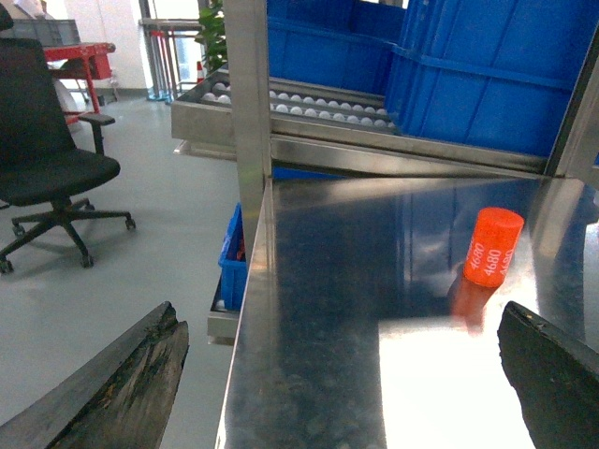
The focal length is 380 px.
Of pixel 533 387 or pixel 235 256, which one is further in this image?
pixel 235 256

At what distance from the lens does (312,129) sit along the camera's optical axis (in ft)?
2.415

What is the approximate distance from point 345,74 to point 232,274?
2.354 feet

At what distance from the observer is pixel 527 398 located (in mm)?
88

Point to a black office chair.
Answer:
(51, 158)

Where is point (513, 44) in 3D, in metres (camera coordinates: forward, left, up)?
(0.704, -0.392, 0.356)

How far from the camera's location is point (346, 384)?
312mm

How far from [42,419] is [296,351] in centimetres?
29.5

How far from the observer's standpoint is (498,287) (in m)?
0.432

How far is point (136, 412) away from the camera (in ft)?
0.251

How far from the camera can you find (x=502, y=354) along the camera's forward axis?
101 millimetres

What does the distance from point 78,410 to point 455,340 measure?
13.97 inches

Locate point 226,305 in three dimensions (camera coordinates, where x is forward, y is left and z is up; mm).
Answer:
(1033, 217, -200)

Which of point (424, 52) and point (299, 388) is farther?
point (424, 52)

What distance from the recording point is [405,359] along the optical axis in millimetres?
337

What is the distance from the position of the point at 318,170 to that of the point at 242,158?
5.91 inches

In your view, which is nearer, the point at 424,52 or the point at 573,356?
the point at 573,356

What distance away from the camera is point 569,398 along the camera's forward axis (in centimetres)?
7.5
